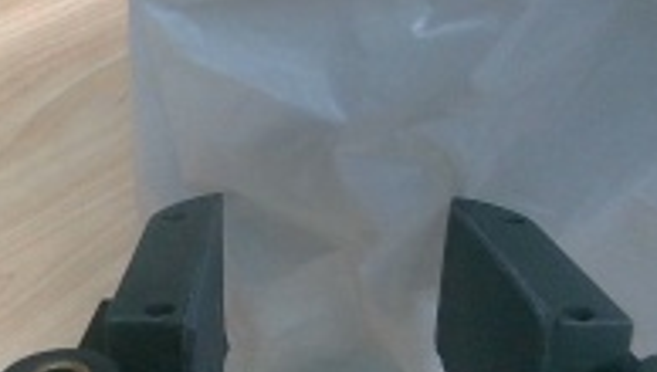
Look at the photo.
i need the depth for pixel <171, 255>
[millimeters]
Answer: 85 mm.
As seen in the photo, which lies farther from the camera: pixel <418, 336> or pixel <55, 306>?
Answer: Pixel <55, 306>.
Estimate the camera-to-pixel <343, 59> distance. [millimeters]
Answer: 82 mm.
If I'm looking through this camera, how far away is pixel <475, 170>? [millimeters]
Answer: 90 mm.
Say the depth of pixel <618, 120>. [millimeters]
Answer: 81 mm.
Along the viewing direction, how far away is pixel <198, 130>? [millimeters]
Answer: 90 mm.
